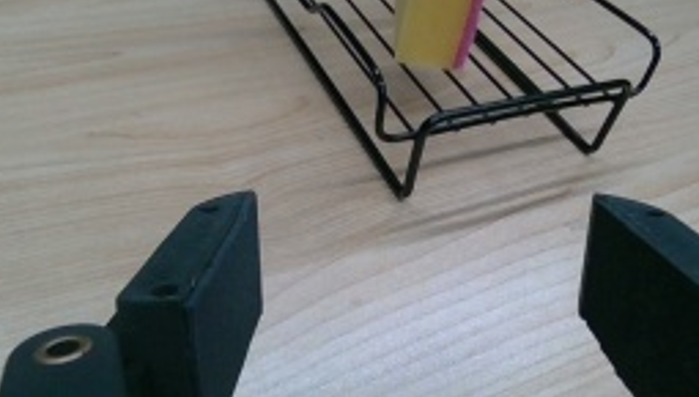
<question>Identify the one closer to the camera: the surface at (256, 86) or the surface at (385, 193).</question>
<answer>The surface at (385, 193)</answer>
<question>Quick sanity check: the surface at (132, 42) more than 100 millimeters out from the camera? Write 1 for yes and 0 for no.</question>
<answer>1</answer>
<question>The surface at (28, 360) closer than 95 millimeters to the lens? Write 1 for yes and 0 for no.</question>
<answer>1</answer>
<question>Could you estimate how far the surface at (272, 201) is from the camera?</question>
<answer>240 millimeters</answer>
<question>For my depth test, please say which of the surface at (470, 6) and the surface at (182, 379) is the farther object.</question>
<answer>The surface at (470, 6)</answer>
